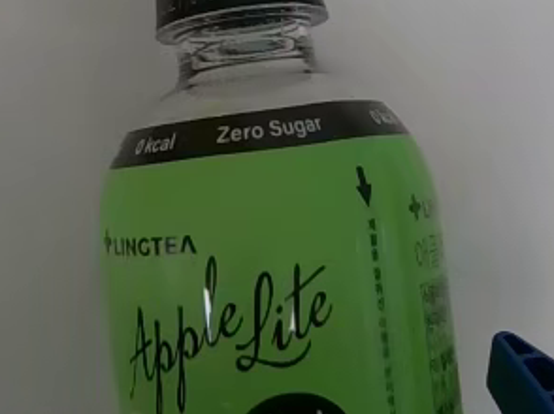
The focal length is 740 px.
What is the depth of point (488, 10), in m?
0.177
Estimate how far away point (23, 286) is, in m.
0.169
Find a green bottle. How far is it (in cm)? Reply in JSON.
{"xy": [287, 392], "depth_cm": 11.0}
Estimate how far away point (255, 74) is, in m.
0.129
